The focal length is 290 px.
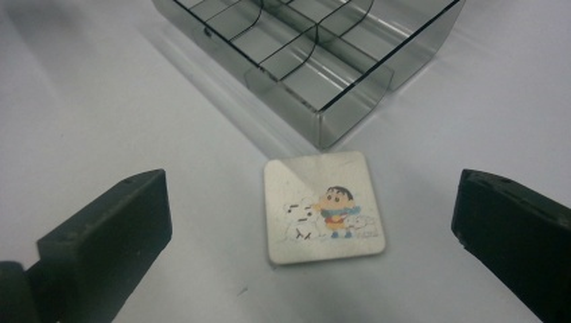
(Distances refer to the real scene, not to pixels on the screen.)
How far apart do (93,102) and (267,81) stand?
14.1 cm

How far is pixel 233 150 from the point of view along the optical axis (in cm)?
18.1

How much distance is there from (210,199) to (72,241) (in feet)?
0.372

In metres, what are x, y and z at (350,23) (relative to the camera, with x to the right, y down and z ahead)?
(0.050, -0.104, 0.221)

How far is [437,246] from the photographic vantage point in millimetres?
145

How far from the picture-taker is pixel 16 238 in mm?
167

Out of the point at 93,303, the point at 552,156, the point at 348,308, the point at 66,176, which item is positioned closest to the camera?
the point at 93,303

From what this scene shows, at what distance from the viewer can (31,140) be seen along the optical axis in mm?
199

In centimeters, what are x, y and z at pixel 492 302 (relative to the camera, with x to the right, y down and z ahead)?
(9.4, 6.4, 13.2)

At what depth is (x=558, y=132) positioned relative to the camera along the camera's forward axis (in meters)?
0.166

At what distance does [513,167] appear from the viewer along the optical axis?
15.9 centimetres

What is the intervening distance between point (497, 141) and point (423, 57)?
0.067 metres

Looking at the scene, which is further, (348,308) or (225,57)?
(225,57)

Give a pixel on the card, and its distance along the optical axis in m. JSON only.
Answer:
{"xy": [322, 206], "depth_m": 0.157}

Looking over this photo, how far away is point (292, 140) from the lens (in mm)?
180

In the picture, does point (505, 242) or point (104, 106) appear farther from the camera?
point (104, 106)

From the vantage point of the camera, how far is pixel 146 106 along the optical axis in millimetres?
204

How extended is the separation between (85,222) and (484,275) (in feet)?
0.528
